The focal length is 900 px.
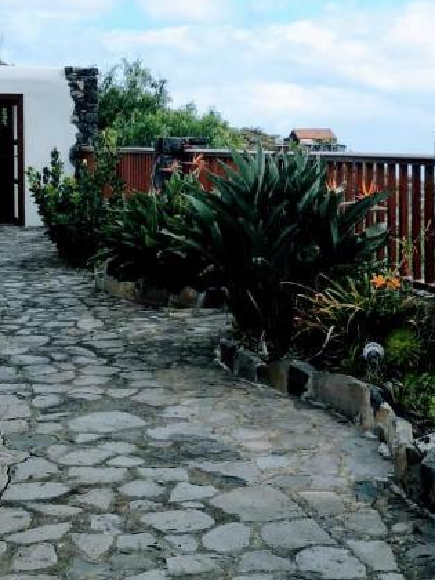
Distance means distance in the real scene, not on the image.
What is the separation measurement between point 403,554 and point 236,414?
159 centimetres

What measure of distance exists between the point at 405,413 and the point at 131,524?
160 centimetres

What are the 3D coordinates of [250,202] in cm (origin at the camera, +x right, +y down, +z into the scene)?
(20, -52, 527)

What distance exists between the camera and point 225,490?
352 centimetres

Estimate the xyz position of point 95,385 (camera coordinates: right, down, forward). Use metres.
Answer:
(-0.66, 0.51, 5.01)

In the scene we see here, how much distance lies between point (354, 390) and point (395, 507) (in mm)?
1099

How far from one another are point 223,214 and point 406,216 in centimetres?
123

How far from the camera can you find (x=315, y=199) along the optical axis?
5.28 meters

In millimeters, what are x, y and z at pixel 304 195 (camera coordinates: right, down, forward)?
(511, -557, 5268)

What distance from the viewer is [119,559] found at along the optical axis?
2.93m

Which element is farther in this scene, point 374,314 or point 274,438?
point 374,314

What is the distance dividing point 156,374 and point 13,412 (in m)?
1.01

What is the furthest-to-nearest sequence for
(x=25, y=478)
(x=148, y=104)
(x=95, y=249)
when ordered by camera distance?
(x=148, y=104) → (x=95, y=249) → (x=25, y=478)

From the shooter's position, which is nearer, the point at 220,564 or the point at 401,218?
the point at 220,564

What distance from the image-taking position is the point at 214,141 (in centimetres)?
1700

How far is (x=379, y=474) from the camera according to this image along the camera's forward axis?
372 centimetres

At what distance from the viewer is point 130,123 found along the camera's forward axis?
63.5 feet

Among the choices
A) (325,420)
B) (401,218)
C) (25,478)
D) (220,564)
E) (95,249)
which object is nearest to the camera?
(220,564)

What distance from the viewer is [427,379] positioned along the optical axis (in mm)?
4675

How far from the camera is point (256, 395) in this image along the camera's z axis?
15.9 ft

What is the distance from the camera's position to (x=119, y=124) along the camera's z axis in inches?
765

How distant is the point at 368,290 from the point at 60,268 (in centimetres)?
513

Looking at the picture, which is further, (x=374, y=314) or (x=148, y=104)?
(x=148, y=104)
